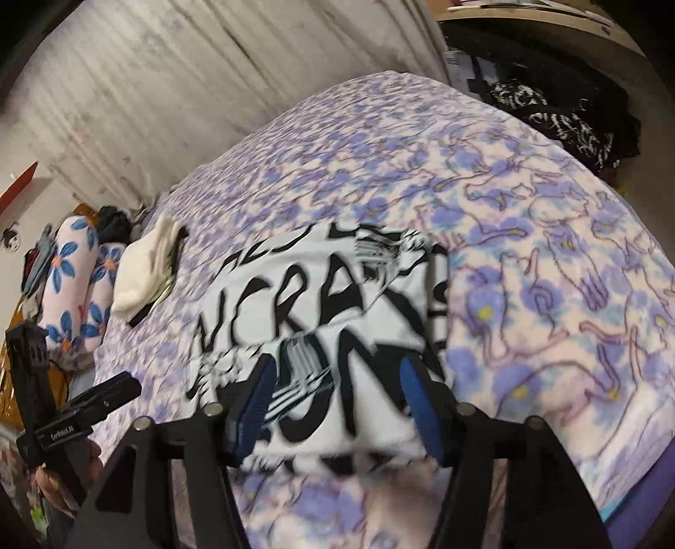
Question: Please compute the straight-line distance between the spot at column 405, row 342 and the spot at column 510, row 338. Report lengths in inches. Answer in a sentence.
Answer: That's roughly 3.8 in.

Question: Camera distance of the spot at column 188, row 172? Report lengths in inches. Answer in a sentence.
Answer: Its depth is about 48.3 in.

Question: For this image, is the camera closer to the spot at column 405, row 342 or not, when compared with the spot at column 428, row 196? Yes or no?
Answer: yes

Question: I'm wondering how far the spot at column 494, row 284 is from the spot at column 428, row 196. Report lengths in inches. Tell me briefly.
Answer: Just about 6.7 in.

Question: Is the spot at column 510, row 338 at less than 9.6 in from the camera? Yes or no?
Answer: yes

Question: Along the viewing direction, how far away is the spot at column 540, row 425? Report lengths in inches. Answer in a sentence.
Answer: It's 2.2 in away.

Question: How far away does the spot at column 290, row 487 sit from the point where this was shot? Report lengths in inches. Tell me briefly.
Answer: 7.2 in, roughly.

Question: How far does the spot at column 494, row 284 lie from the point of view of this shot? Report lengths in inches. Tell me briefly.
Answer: Depth: 8.7 in.

